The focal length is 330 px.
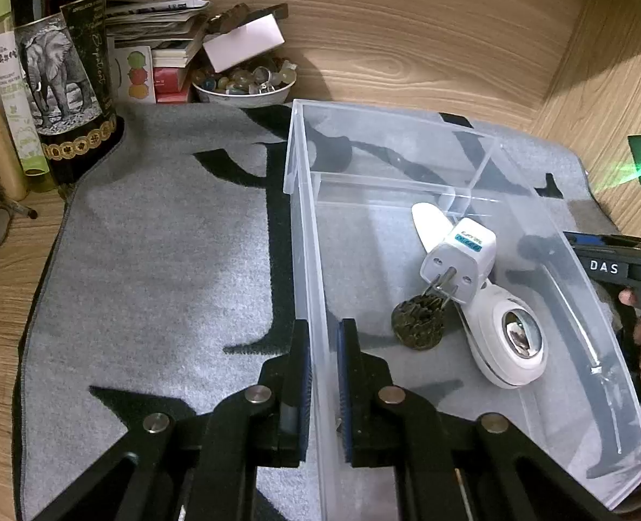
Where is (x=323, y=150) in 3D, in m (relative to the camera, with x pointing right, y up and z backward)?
(0.002, 0.077, -0.224)

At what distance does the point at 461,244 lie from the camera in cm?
16.4

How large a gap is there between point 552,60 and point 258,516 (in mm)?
623

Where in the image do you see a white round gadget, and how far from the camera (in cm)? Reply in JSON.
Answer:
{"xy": [510, 343], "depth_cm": 15.6}

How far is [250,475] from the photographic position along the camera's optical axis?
0.188ft

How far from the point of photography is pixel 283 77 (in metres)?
0.293

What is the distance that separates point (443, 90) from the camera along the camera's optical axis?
0.400 m

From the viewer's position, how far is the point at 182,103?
26.0 cm

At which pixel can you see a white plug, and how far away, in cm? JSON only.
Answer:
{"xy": [459, 257], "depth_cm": 16.5}

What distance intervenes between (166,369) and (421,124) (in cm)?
22.1

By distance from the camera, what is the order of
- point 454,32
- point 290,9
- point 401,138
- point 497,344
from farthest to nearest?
point 454,32, point 290,9, point 401,138, point 497,344

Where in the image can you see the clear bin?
[310,243]

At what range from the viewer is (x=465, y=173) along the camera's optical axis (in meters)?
0.247

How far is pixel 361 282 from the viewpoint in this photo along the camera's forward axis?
0.211 metres

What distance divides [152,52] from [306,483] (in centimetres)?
32.1

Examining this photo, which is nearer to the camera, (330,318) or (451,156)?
(330,318)

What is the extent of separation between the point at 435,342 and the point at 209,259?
148mm

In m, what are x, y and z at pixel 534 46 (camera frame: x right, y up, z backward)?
(0.317, 0.313, -0.338)

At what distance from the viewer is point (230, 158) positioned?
0.861 ft

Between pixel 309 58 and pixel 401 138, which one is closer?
pixel 401 138
